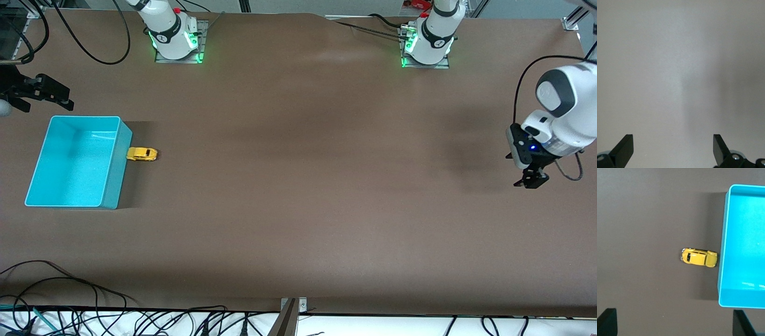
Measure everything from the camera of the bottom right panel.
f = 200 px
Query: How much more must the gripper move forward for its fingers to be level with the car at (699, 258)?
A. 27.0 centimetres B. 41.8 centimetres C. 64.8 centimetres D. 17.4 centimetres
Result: B
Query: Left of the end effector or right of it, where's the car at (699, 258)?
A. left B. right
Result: B
